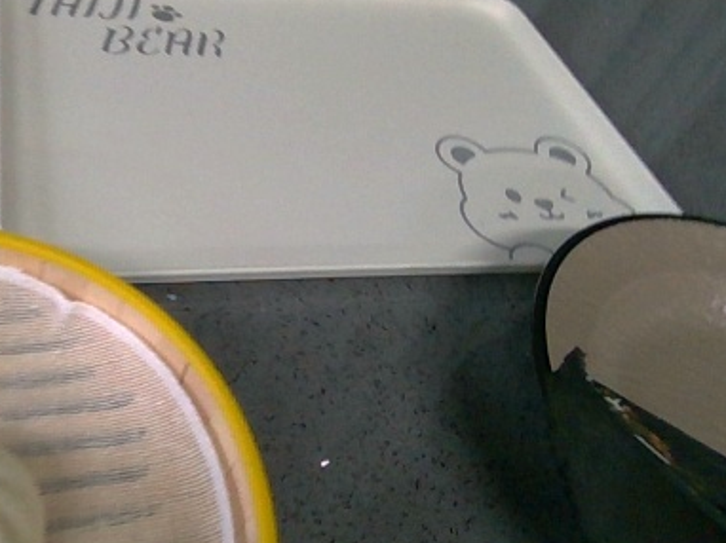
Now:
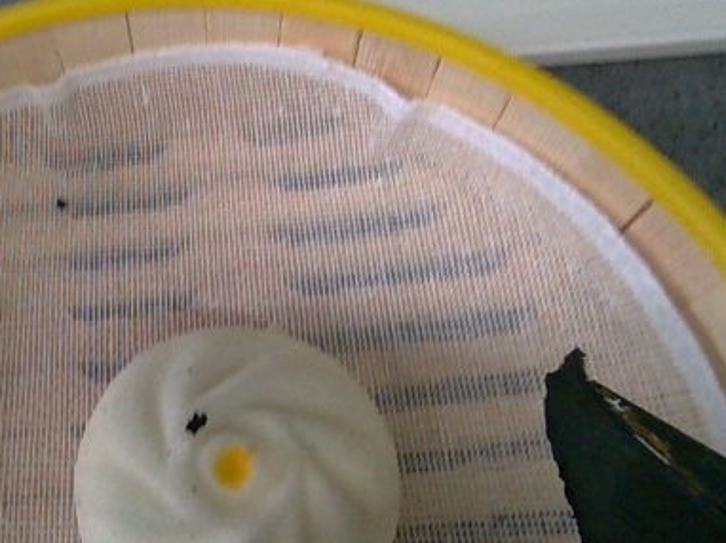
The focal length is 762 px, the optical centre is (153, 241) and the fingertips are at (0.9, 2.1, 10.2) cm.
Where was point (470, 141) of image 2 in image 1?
[107, 327]
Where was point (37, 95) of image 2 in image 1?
out of view
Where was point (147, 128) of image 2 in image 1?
out of view
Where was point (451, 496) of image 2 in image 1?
[82, 542]
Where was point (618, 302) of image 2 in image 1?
[179, 421]
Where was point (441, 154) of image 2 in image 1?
[93, 335]
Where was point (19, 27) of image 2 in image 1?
out of view
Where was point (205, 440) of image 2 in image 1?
out of view
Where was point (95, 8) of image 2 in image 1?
out of view
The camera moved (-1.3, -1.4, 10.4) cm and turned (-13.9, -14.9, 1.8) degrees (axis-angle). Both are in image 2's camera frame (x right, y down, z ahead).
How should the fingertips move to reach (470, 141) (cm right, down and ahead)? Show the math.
In image 1: (107, 327)
Lens distortion: small
With the camera's turn undone = (107, 327) rotated by (13.9, 14.9, -1.8) degrees = (308, 138)
Parallax in x = 308 − 470 = -162 px
Pixels from centre = 308 − 153 = 155 px
Depth = (focal length × move right − pixels from centre × move ahead) / parallax = (762 × (-1.3) − 155 × 10.4) / (-162) = (-990.6 − 1612) / (-162) = -2602.6 / (-162) = 16.1 cm
Right of the camera = (x − centre x) × depth / focal length = (470 − 153) × 16.1 / 762 = 6.7 cm
Down from the camera = (y − centre y) × depth / focal length = (141 − 241) × 16.1 / 762 = -2.1 cm
Offset = (right, down, depth) − fingertips = (6.7, -2.1, 16.1) − (0.9, 2.1, 10.2) = (5.8, -4.2, 5.9) cm
Between the fingers? no
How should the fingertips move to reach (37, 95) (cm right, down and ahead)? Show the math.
In image 1: out of view, so can't triangulate
Estimated depth ≈ 17.6 cm
Right of the camera = (x − centre x) × depth / focal length = (37 − 153) × 17.6 / 762 = -2.7 cm
Down from the camera = (y − centre y) × depth / focal length = (95 − 241) × 17.6 / 762 = -3.4 cm
Offset = (right, down, depth) − fingertips = (-2.7, -3.4, 17.6) − (0.9, 2.1, 10.2) = (-3.6, -5.5, 7.4) cm
Between the fingers? no
